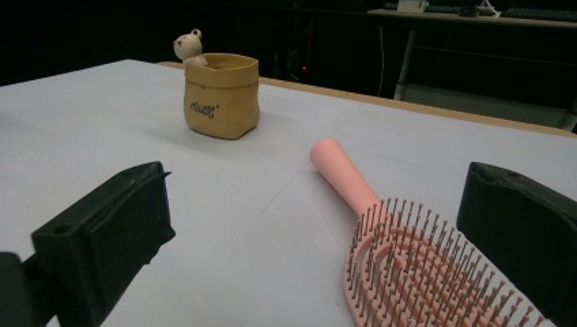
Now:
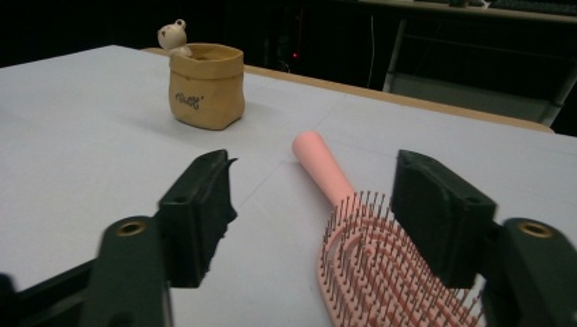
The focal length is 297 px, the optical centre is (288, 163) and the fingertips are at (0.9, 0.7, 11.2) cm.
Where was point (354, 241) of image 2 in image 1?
[382, 252]
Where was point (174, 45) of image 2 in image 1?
[190, 55]
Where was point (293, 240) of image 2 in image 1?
[315, 251]
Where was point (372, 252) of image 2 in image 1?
[403, 264]
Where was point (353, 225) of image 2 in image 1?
[380, 235]
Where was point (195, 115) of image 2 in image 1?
[210, 124]
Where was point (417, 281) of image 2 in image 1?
[454, 296]
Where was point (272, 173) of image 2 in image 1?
[290, 182]
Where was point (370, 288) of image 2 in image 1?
[404, 303]
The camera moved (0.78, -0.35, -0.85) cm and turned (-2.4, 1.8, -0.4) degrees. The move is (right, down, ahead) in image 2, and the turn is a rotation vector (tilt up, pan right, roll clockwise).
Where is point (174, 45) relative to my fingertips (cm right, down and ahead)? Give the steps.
Match in image 1: (190, 55)
Lens distortion: small
Without the rotation = (190, 55) rotated by (2.4, -1.8, 0.4) degrees = (179, 39)
Shift in y = 39 − 45 = -6 px, too small to triangulate
Estimated depth ≈ 29.2 cm
Right of the camera = (x − centre x) × depth ÷ focal length = (174 − 288) × 29.2 ÷ 297 = -11.2 cm
Down from the camera = (y − centre y) × depth ÷ focal length = (45 − 163) × 29.2 ÷ 297 = -11.6 cm
Offset = (right, down, depth) − fingertips = (-11.2, -11.6, 29.2) − (0.9, 0.7, 11.2) = (-12.1, -12.3, 18.0) cm
Between the fingers? no
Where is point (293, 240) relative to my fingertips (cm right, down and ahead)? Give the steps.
Match in image 1: (315, 251)
Lens distortion: small
Without the rotation = (315, 251) rotated by (2.4, -1.8, 0.4) degrees = (305, 238)
Shift in x = 305 − 293 = 12 px
Pixels from centre = 305 − 288 = 17 px
Depth = (focal length × move right − pixels from centre × move ahead) ÷ shift = (297 × 0.78 − 17 × (-0.85)) ÷ 12 = (231.66 − (-14.45)) ÷ 12 = 246.11 ÷ 12 = 20.5 cm
Right of the camera = (x − centre x) × depth ÷ focal length = (293 − 288) × 20.5 ÷ 297 = 0.3 cm
Down from the camera = (y − centre y) × depth ÷ focal length = (240 − 163) × 20.5 ÷ 297 = 5.3 cm
Offset = (right, down, depth) − fingertips = (0.3, 5.3, 20.5) − (0.9, 0.7, 11.2) = (-0.6, 4.6, 9.3) cm
Between the fingers? no
